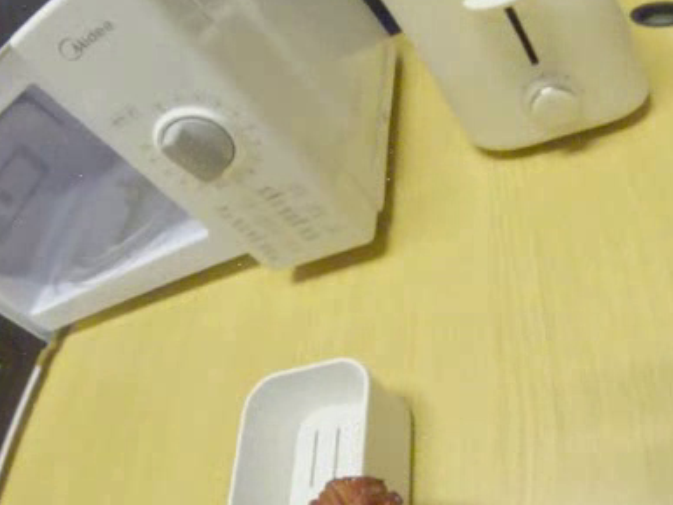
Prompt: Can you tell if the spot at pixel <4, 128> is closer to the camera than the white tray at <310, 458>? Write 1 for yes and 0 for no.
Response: 0

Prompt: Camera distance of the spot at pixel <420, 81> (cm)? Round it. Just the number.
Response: 46

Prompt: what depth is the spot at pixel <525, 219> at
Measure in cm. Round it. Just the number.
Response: 29

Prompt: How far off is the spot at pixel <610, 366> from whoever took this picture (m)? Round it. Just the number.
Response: 0.21

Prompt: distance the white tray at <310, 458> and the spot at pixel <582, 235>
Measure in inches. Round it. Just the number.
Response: 7

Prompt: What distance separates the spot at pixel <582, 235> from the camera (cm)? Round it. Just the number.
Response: 27

